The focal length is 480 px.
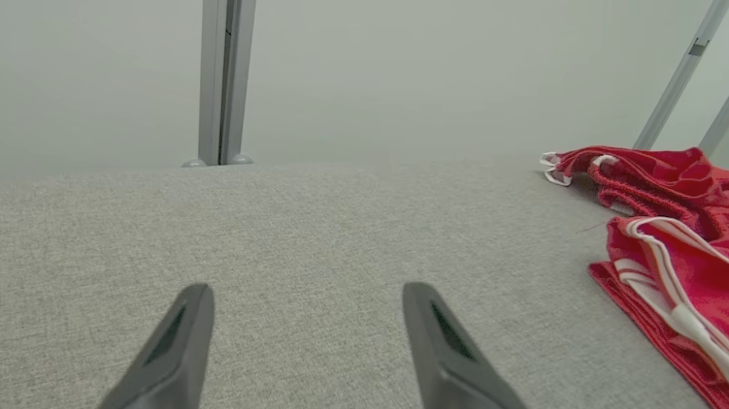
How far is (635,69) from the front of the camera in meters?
1.03

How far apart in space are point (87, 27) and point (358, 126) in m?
0.41

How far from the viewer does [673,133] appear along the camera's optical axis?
1.14m

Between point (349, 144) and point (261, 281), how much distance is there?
0.58 meters

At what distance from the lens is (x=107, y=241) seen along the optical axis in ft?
0.80

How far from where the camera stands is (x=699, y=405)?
237mm

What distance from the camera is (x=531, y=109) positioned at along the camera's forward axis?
95.4 cm

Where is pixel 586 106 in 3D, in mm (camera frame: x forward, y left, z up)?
(1023, -445, 194)

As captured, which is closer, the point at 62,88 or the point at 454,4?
the point at 62,88

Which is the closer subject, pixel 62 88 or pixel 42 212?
pixel 42 212

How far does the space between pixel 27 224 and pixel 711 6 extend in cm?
124.9

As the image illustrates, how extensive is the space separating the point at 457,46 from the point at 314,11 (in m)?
0.25

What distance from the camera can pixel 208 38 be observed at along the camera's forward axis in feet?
1.99

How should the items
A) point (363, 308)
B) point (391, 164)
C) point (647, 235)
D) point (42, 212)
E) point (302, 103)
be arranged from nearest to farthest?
point (363, 308), point (42, 212), point (647, 235), point (391, 164), point (302, 103)

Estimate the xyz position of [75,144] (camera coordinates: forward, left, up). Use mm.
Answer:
(570, 358, 76)

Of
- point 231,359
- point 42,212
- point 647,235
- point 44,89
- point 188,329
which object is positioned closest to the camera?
point 188,329

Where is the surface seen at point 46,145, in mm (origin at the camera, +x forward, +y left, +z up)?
(553, 385, 73)

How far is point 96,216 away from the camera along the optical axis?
0.27 metres

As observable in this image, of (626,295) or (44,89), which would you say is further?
(44,89)

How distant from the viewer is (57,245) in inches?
9.15

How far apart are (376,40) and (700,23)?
0.75 meters

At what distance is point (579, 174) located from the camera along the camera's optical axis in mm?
498

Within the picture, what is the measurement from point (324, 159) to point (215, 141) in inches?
7.34
